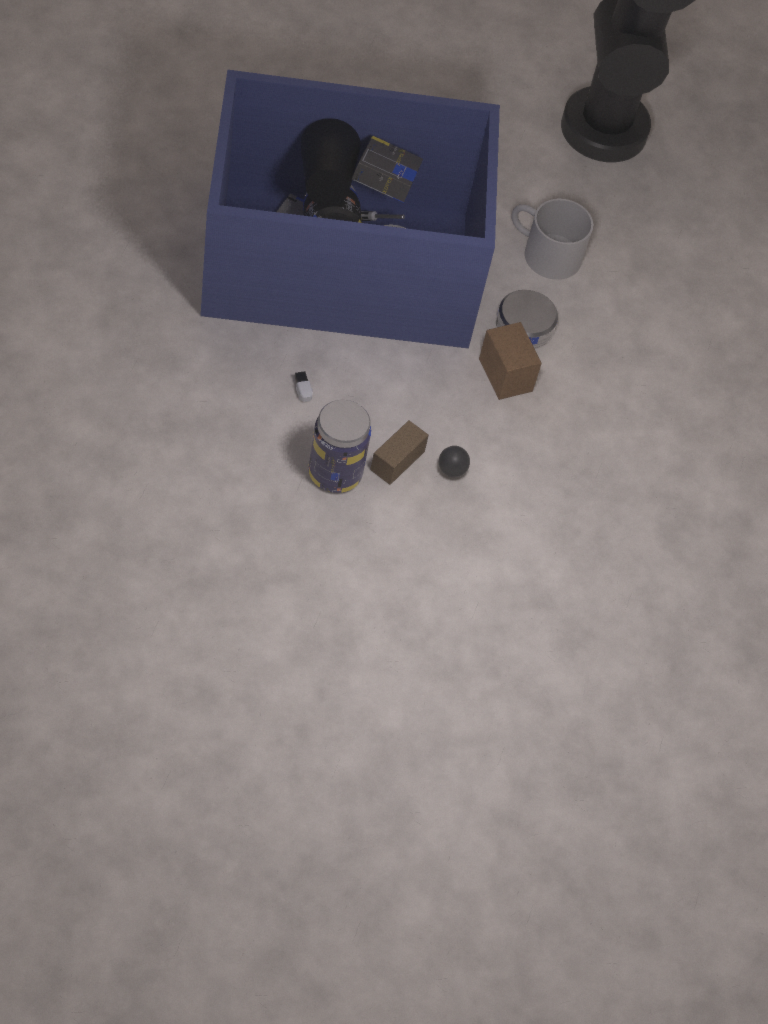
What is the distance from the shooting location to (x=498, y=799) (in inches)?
90.37

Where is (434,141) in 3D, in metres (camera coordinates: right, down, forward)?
(0.072, -0.525, 2.666)

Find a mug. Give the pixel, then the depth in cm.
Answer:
(555,237), 278.7 cm

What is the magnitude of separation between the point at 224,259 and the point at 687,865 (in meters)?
0.995

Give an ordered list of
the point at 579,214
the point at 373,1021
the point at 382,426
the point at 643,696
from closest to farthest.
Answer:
1. the point at 373,1021
2. the point at 643,696
3. the point at 382,426
4. the point at 579,214

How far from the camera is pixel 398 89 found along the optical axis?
2.916 m

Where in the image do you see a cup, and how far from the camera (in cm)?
(329, 160), 257.9 cm

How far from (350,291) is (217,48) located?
582mm

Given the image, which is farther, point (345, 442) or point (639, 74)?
point (639, 74)

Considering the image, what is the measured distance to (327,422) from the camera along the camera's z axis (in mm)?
2416

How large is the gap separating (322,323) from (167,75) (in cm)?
52.9

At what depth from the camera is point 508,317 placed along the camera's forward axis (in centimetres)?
265.5

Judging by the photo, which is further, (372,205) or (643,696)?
(372,205)

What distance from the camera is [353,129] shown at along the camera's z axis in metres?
2.647

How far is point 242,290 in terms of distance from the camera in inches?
101.66

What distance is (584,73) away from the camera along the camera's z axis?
2984 millimetres

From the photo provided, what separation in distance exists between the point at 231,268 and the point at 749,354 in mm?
761

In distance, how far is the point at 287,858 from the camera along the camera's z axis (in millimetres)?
2222

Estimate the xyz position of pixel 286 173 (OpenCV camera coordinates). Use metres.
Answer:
(-0.142, -0.492, 2.739)
